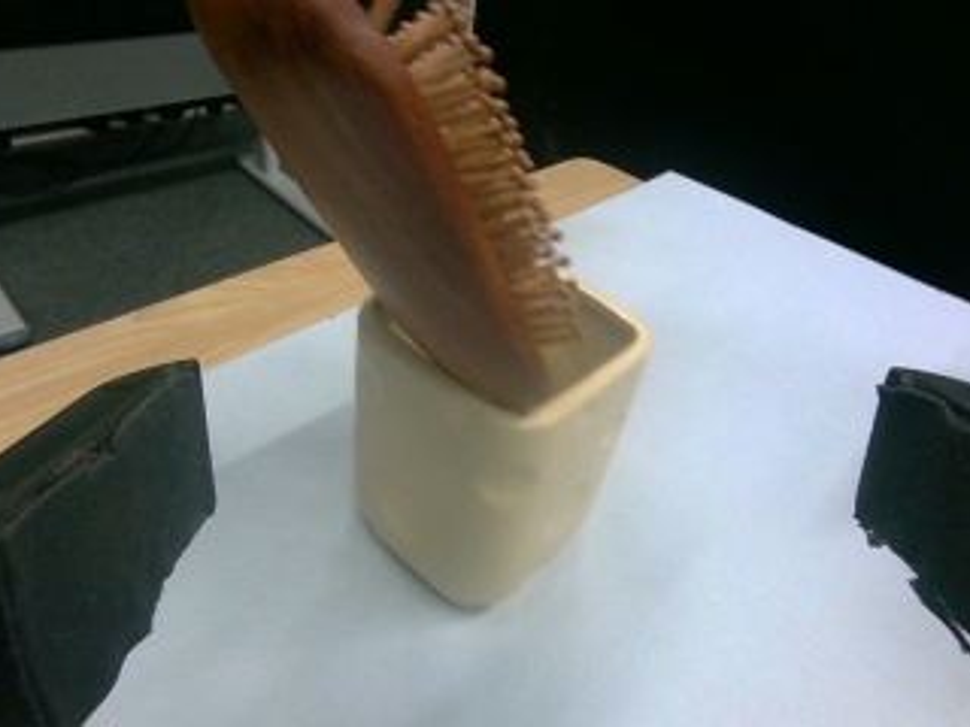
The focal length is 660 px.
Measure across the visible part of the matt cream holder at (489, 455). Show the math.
Physical size ≈ 9.9 cm
Edge pixels: (356, 445), (616, 445)
Size in pixels = 616 - 356 = 260 px
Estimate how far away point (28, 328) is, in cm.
123.8
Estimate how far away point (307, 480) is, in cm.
30.3
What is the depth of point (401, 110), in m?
0.115
